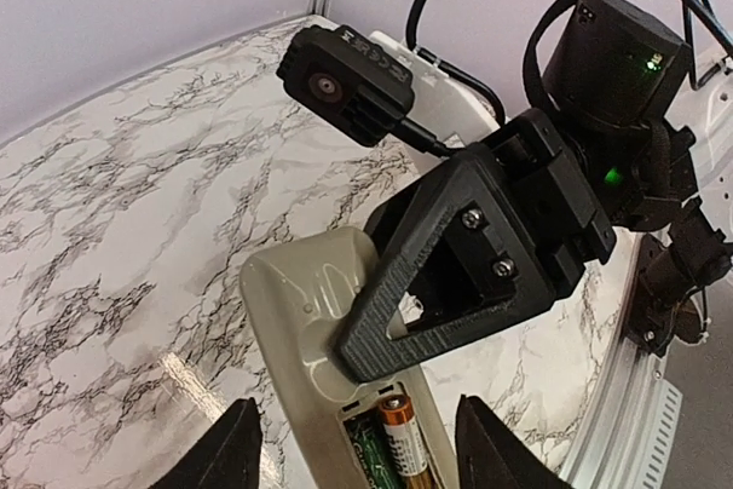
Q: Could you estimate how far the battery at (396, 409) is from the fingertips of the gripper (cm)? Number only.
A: 2.5
